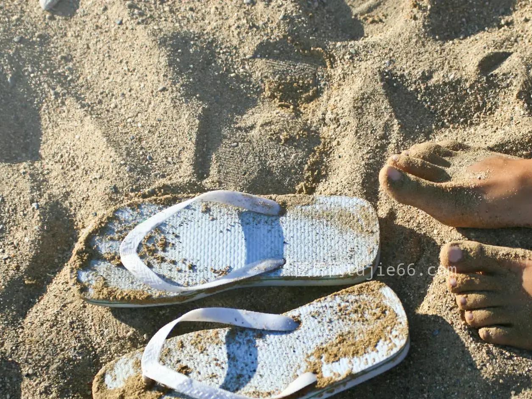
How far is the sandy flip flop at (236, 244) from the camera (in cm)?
93.8
